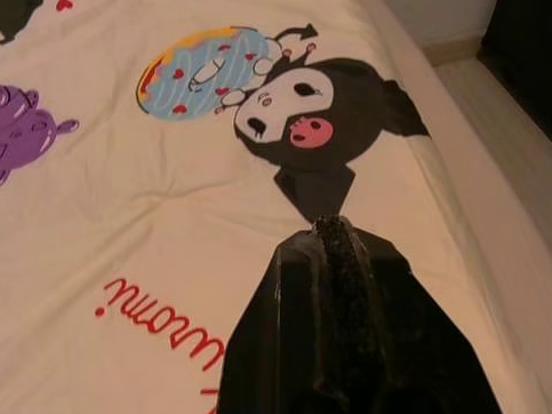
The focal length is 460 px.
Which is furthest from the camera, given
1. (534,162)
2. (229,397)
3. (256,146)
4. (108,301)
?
(534,162)

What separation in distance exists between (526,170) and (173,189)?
2.771 ft

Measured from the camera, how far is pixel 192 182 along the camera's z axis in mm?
397

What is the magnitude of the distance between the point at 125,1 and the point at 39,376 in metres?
0.43

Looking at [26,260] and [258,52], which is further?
[258,52]

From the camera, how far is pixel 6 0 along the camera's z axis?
22.04 inches

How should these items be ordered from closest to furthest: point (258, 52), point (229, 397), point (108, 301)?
point (229, 397)
point (108, 301)
point (258, 52)

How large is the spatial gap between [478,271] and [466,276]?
0.036 feet

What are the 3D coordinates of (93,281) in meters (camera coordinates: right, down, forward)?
(-0.137, 0.056, 0.351)

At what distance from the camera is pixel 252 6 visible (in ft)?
1.69

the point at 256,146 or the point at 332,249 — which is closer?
the point at 332,249

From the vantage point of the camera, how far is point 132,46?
504 mm

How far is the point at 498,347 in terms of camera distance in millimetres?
300

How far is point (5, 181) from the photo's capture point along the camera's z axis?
0.41 metres

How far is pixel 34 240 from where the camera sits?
1.234 feet

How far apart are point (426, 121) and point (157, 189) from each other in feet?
0.82

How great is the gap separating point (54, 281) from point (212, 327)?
0.424ft

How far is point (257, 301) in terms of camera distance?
0.08m

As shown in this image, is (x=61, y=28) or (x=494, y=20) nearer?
(x=61, y=28)

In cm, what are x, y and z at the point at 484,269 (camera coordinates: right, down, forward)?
(14.7, 4.4, 33.3)

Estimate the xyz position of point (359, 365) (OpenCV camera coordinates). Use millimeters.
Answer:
(11, 22, 65)

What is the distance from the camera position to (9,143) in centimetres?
43.5

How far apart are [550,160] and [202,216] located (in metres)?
0.89
